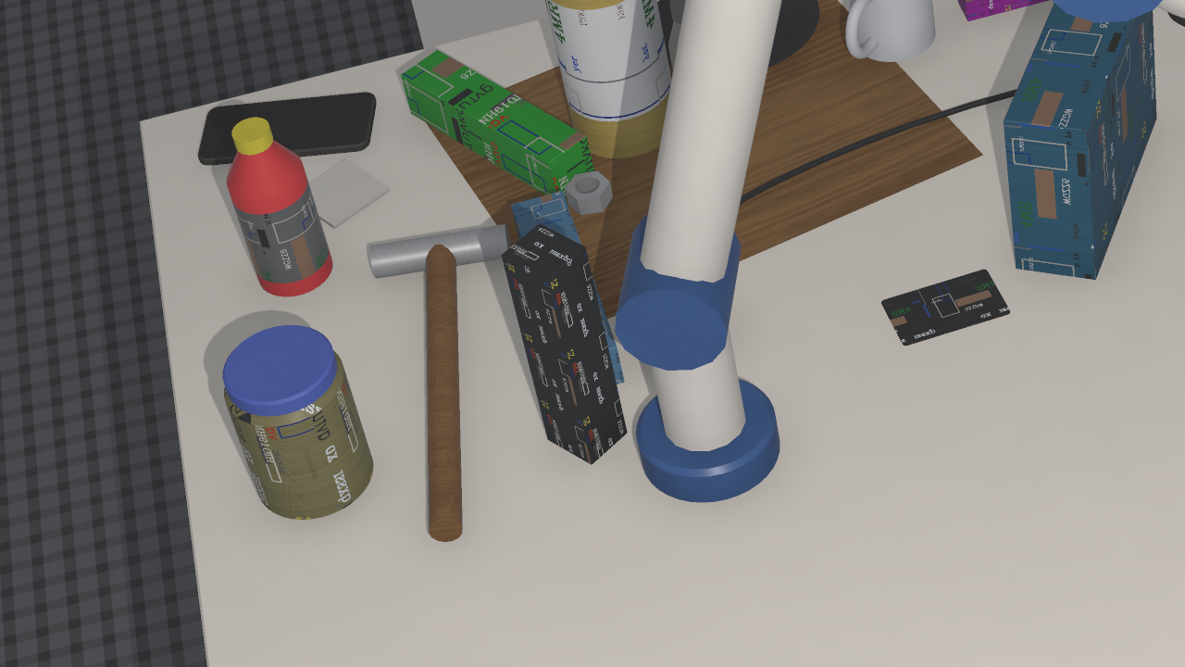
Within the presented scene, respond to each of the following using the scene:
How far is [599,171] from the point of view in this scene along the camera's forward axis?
2.35 m

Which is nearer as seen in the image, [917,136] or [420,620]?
[420,620]

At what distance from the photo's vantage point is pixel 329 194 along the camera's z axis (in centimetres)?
238.5

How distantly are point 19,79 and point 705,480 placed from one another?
2102mm

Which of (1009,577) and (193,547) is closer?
(1009,577)

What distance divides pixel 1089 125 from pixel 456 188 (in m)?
0.56

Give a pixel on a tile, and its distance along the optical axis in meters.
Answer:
(344, 193), 2.382 meters

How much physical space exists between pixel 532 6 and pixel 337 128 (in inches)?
48.99

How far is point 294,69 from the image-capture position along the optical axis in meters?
3.82

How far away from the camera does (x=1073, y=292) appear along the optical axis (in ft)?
7.09

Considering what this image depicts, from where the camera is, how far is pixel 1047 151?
6.867ft

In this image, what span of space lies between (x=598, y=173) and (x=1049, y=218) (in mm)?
387

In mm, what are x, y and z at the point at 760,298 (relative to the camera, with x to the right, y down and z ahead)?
(130, -27, 2213)

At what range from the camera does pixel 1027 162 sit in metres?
2.11

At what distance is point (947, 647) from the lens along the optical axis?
6.350ft

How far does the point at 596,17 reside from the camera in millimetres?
2260

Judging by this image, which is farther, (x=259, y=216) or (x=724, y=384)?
(x=259, y=216)

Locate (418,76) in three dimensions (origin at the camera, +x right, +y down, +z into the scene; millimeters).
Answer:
(-146, -217, 2413)
